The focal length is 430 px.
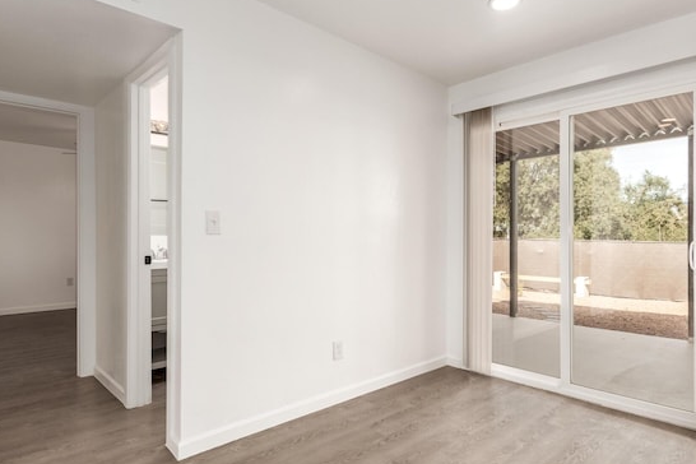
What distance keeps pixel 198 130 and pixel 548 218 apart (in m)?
2.66

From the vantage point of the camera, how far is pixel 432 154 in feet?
12.7

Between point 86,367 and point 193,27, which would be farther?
point 86,367

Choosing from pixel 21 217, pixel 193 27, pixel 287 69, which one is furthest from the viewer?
pixel 21 217

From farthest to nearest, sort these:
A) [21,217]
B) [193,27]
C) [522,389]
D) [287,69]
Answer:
[21,217]
[522,389]
[287,69]
[193,27]

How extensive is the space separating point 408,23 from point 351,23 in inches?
14.8

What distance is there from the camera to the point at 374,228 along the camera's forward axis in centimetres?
334

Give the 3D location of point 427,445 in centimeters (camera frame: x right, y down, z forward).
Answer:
(45, 120, 244)

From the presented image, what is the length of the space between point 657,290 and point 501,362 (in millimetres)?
1305

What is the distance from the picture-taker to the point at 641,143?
3.02 meters

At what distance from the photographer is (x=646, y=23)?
2.83 meters

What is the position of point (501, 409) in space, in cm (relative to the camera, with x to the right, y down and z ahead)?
(104, 121, 296)

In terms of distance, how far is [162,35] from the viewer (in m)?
2.35

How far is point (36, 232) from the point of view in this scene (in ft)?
20.9

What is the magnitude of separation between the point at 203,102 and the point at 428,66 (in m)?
1.99

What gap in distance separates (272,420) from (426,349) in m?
1.62

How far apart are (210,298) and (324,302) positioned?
85 centimetres

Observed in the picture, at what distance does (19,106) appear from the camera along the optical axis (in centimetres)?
337

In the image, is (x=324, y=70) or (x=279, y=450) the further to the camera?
(x=324, y=70)

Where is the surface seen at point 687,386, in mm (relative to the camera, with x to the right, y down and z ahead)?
(2186, 997, 2829)

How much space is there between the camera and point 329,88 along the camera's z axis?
3.00 metres

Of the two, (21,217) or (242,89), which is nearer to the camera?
(242,89)

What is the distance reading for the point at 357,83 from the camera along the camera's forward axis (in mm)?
3191
